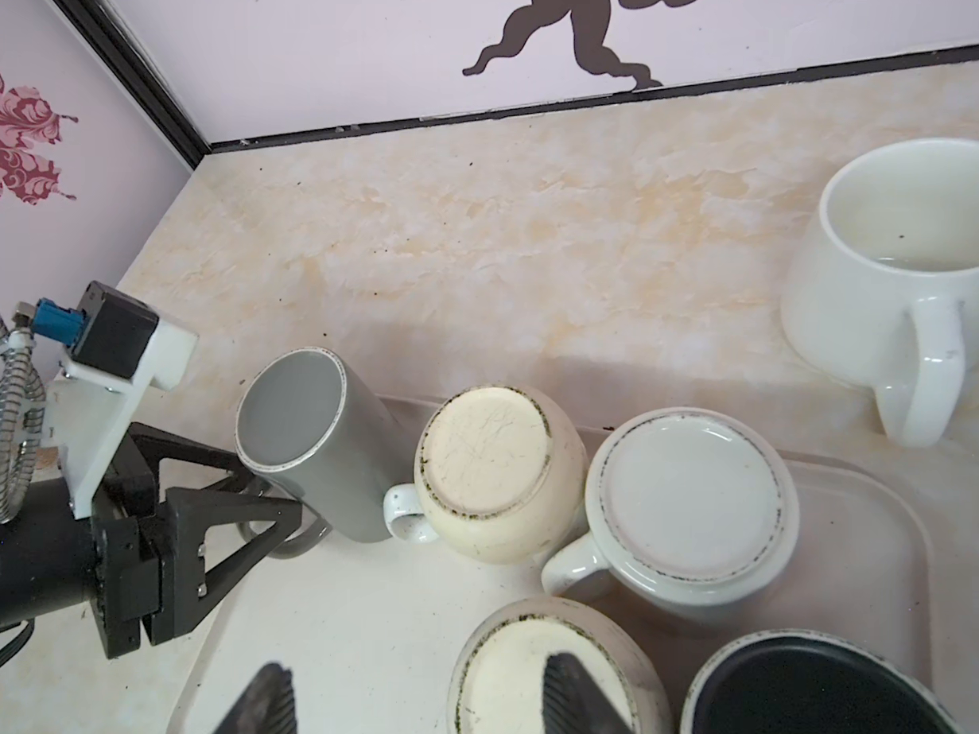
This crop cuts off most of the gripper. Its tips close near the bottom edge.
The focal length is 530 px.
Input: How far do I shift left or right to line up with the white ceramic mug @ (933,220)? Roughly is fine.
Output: 28 centimetres right
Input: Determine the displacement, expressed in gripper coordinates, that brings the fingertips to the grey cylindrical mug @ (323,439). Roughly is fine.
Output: 5 centimetres left, 6 centimetres down, 18 centimetres forward
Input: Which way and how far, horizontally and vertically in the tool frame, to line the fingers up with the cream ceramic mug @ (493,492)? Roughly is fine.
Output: 4 centimetres right, 7 centimetres down
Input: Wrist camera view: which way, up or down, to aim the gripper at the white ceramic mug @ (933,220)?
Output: Up
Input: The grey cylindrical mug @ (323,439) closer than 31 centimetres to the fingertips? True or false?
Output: True
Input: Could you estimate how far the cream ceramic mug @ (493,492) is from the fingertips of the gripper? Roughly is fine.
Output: About 16 centimetres
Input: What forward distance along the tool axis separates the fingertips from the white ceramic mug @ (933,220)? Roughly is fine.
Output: About 23 centimetres
